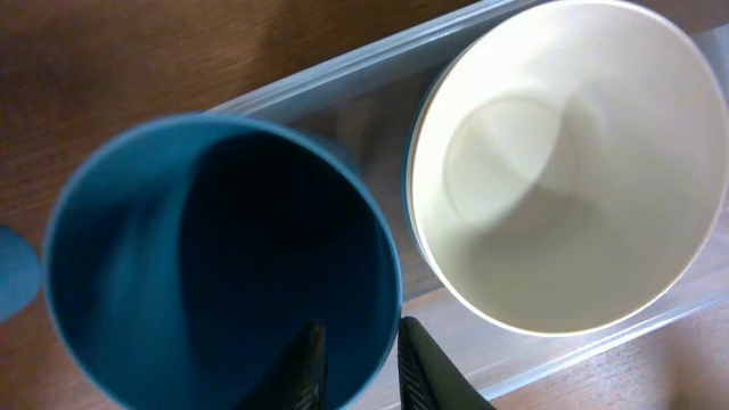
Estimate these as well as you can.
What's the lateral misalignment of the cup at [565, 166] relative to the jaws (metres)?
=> Right by 0.135m.
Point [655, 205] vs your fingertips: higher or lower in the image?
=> Higher.
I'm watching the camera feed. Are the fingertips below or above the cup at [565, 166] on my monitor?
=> Below.
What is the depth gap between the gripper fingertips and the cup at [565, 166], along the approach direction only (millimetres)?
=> 164mm.
